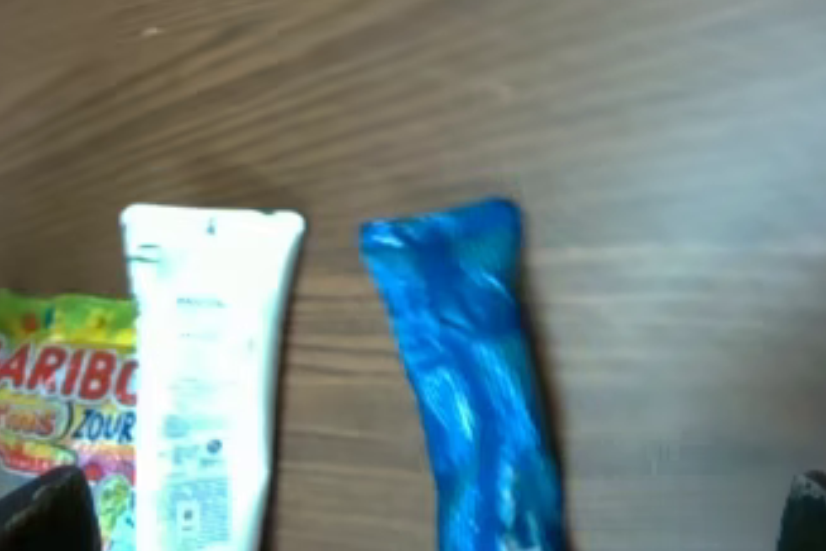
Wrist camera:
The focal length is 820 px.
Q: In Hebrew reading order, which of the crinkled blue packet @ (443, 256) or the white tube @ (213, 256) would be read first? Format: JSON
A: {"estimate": "the crinkled blue packet"}
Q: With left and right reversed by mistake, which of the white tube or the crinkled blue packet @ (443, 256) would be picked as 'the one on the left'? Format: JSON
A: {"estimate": "the crinkled blue packet"}
